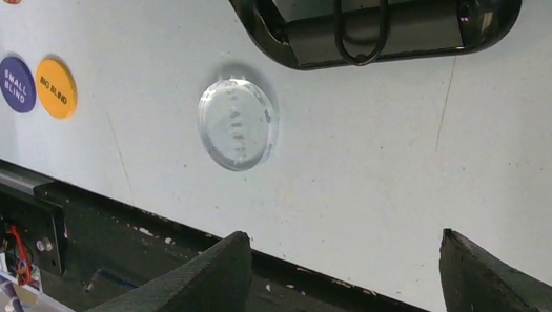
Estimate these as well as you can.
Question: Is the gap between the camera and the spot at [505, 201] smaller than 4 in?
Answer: no

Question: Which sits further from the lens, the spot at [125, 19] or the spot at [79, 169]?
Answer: spot at [79, 169]

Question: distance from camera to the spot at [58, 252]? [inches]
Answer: 17.6

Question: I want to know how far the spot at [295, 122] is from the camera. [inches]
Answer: 10.7

